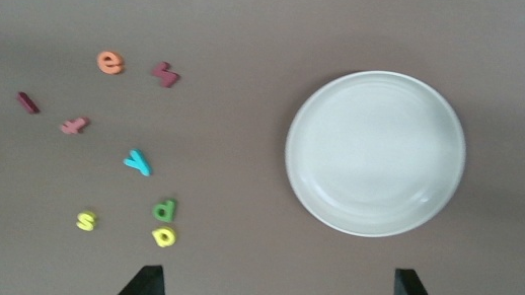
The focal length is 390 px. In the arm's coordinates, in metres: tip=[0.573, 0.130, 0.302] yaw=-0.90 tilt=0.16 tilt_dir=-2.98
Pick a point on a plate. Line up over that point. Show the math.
Plate: pixel (377, 147)
Spot straight below the gripper: (317, 119)
Offset right in the picture ≈ 0.070 m
Offset up in the picture ≈ -0.034 m
Picture right, in the arm's axes = (cos(yaw), sin(yaw)) = (cos(-0.90), sin(-0.90)) = (0.622, -0.783)
Picture up, in the arm's axes = (-sin(yaw), cos(yaw)) = (0.783, 0.622)
Move = offset right × picture right + offset up × picture up = 0.070 × (0.622, -0.783) + (-0.034) × (0.783, 0.622) = (0.017, -0.076) m
Target = tip + move = (0.573, 0.130) + (0.017, -0.076) = (0.590, 0.054) m
Distance to move = √(0.017² + (-0.076)²) = 0.078 m
Lined up before moving (within 0.02 m)? 0.078 ≥ 0.02, so no
